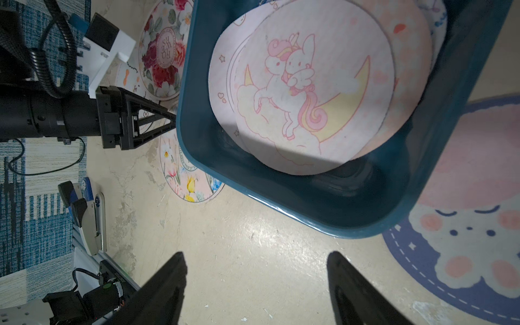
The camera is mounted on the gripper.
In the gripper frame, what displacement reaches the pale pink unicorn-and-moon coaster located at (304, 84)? right 50 millimetres; up 68 millimetres; forward 154 millimetres
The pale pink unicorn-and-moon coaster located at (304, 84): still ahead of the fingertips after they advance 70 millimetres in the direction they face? yes
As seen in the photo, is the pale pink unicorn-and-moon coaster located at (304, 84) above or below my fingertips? above
